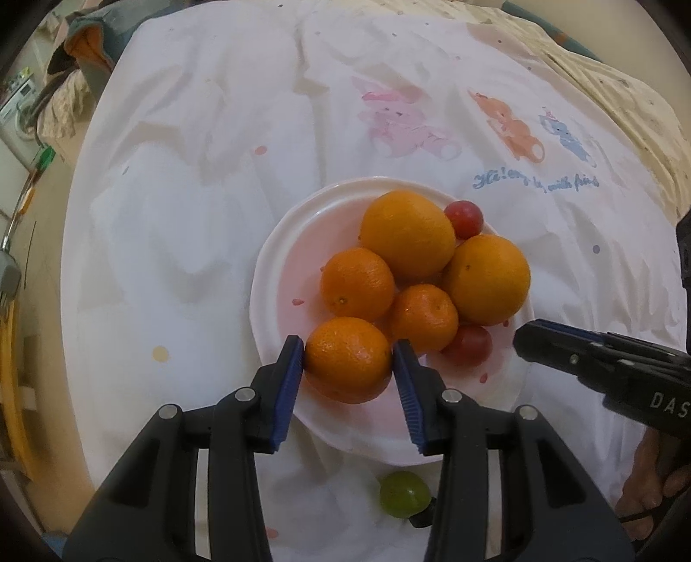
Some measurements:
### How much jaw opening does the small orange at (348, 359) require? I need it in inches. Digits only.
1.5

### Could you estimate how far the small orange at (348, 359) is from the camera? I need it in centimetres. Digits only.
10.7

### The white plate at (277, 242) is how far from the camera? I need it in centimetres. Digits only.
16.1

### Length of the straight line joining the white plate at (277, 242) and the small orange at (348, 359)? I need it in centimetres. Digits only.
8.9

